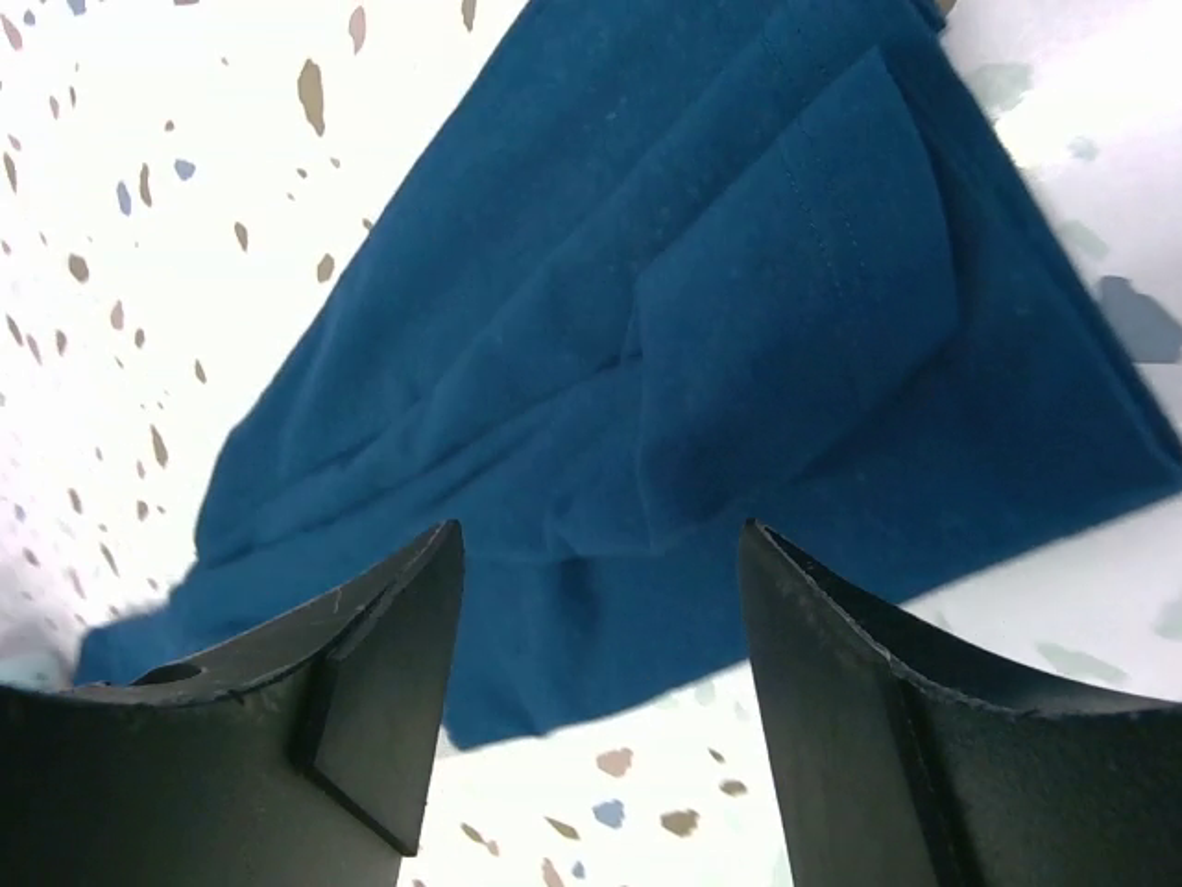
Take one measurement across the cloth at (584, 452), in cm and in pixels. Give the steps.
Real span ≈ 18.9 cm
Edge pixels: (455, 115), (674, 684)
Span in the image = √((674 - 455)² + (684 - 115)²) = 610 px
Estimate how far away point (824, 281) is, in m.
0.150
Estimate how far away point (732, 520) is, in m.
0.208
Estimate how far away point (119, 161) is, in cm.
33.1
